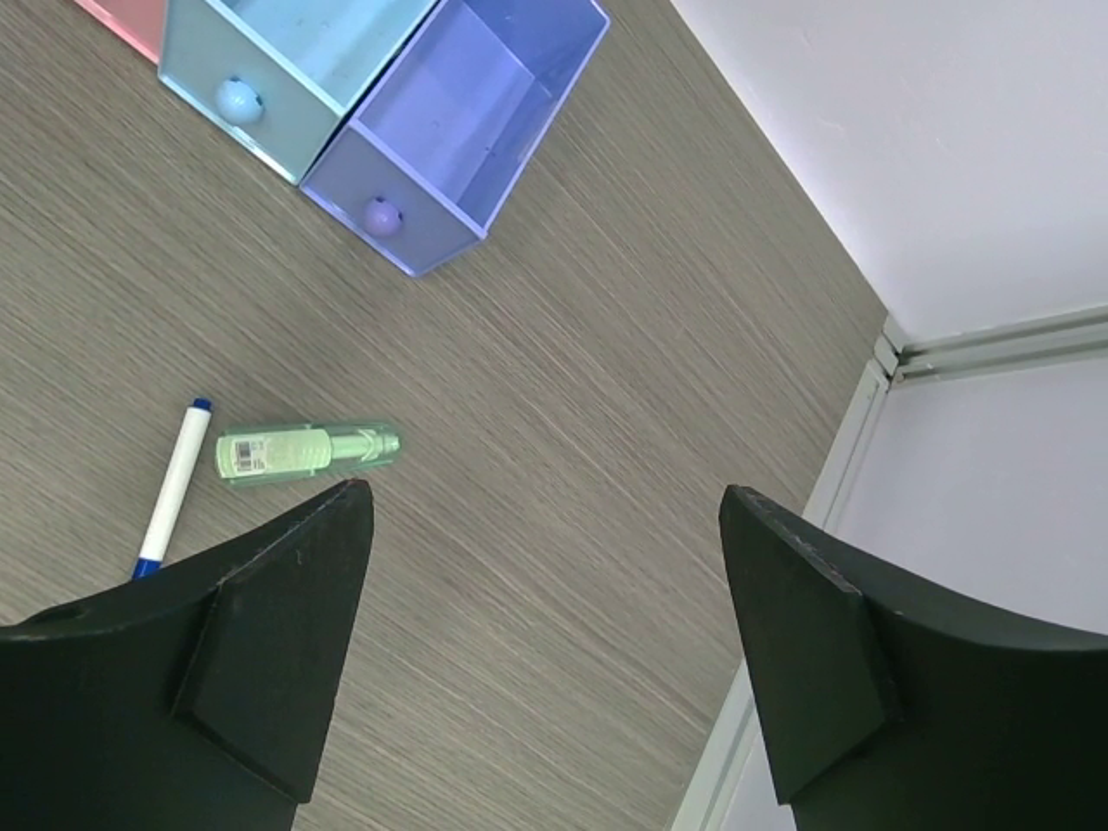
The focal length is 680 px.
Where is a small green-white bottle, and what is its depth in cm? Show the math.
Location: (289, 450)
Opposite edges: (217, 458), (399, 447)
Span in the image = sqrt((399 - 217)**2 + (458 - 447)**2) = 182 px
True span ~ 8.3 cm
Depth = focal length * true span / span in the image = 680 * 8.3 / 182 = 31.0 cm
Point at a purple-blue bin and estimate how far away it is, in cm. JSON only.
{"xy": [521, 52], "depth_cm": 40.7}
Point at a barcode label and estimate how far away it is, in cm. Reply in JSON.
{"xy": [248, 450], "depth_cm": 30.0}
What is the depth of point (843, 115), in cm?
52.5
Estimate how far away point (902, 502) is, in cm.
58.7
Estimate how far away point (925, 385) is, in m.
0.66
